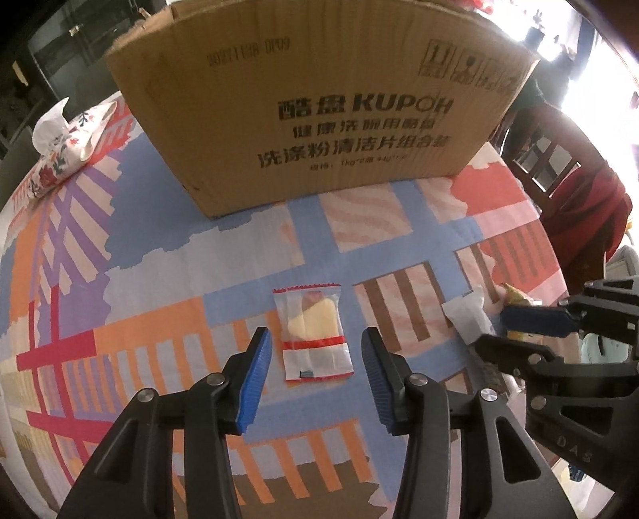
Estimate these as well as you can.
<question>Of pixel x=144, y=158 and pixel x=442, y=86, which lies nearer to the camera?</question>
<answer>pixel x=442, y=86</answer>
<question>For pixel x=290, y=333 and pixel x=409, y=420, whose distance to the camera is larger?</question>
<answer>pixel x=290, y=333</answer>
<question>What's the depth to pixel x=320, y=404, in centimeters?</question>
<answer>14.2</answer>
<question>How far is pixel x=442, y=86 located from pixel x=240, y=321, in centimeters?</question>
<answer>19.1</answer>
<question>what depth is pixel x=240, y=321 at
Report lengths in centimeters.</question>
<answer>15.7</answer>
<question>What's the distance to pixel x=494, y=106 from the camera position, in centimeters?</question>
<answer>10.3</answer>
